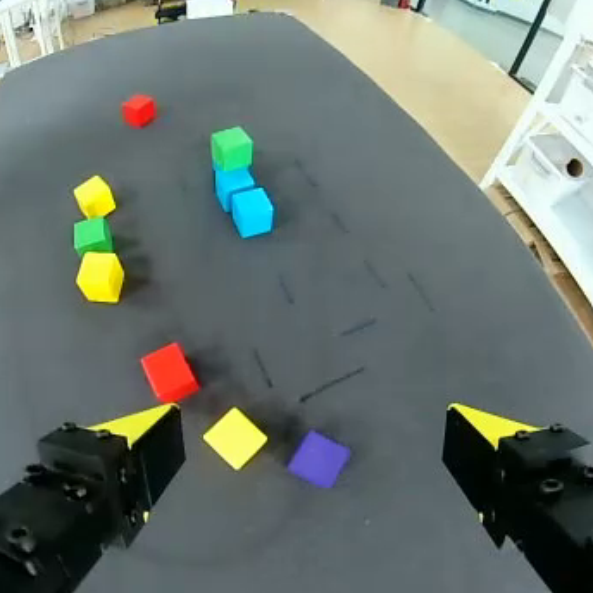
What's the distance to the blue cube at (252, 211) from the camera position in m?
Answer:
0.312 m
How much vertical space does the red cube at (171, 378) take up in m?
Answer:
0.029 m
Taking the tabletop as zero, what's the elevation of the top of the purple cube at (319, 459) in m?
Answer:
0.031 m
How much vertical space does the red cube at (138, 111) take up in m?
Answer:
0.029 m
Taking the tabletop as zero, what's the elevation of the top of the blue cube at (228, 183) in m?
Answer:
0.029 m
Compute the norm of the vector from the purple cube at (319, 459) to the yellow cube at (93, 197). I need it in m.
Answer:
0.301 m
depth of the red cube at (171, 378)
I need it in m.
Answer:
0.224 m
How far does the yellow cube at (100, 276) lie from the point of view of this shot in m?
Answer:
0.249 m
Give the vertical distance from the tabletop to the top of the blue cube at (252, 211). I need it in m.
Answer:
0.029 m
